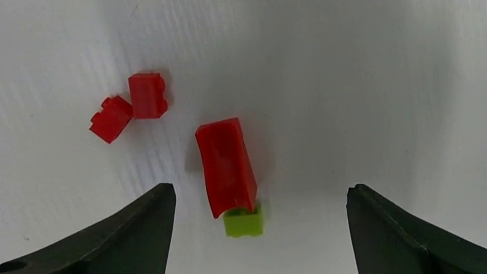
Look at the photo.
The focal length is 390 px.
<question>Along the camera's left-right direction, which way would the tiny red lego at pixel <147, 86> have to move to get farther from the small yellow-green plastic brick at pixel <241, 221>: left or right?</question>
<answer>Left.</answer>
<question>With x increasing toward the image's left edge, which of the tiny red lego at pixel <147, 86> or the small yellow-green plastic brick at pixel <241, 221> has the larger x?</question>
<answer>The tiny red lego.</answer>
